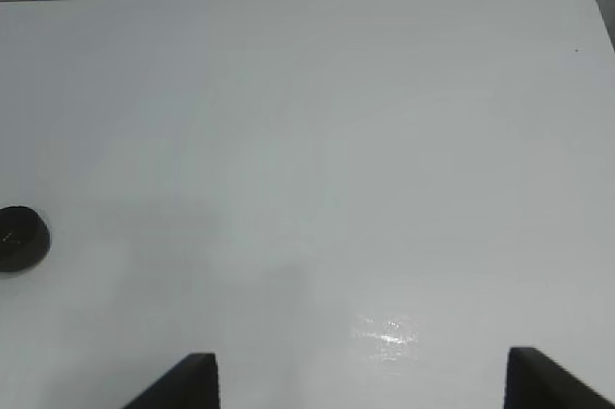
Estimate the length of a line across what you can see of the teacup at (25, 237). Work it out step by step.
Physical size: about 4.5 cm
Endpoints: (25, 207), (25, 270)
Size in pixels = 270 - 207 = 63 px
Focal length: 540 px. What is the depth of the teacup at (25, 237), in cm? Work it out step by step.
Distance from the camera = focal length * physical size / size in pixels = 540 * 4.5 / 63 = 38.6 cm
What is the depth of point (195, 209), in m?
0.428
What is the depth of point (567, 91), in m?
0.525
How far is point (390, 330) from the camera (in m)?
0.377
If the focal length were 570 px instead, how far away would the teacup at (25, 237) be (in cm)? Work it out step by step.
Distance from the camera = focal length * physical size / size in pixels = 570 * 4.5 / 63 = 40.7 cm
